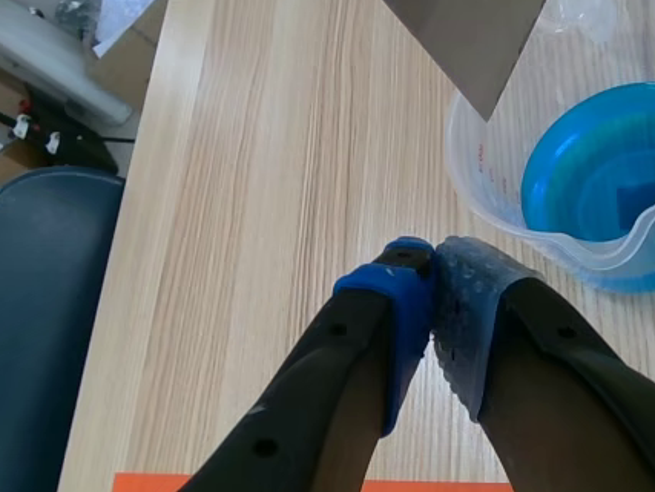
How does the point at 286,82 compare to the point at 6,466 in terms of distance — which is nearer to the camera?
the point at 286,82

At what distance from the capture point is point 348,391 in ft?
0.27

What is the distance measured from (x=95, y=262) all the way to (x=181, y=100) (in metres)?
0.15

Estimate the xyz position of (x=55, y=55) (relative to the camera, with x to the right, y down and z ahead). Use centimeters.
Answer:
(-90.5, -63.6, 211.7)

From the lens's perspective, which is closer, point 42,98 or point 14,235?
point 14,235

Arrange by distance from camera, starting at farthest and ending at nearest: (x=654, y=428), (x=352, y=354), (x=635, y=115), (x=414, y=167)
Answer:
(x=414, y=167), (x=635, y=115), (x=352, y=354), (x=654, y=428)

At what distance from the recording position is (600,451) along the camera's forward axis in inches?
2.84

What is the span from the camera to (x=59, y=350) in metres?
0.51

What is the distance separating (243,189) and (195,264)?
0.199ft

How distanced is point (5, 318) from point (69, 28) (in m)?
1.96

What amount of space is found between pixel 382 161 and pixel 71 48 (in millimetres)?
2096

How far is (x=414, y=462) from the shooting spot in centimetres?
26.2

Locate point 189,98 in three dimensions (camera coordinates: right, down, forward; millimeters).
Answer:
(-112, -120, 510)

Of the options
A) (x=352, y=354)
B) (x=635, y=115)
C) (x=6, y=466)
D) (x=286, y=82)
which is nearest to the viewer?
(x=352, y=354)

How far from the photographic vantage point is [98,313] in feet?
1.56

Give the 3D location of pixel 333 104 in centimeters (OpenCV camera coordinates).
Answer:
(0.5, -9.0, 39.0)

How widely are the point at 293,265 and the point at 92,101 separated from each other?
80.99 inches

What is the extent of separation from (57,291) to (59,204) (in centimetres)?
7.2

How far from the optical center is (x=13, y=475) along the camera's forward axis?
473 mm

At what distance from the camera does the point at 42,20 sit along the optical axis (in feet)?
6.95

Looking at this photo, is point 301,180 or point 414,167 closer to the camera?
point 414,167

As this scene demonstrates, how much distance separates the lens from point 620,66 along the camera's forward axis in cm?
20.8

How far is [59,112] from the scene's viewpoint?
2.19m
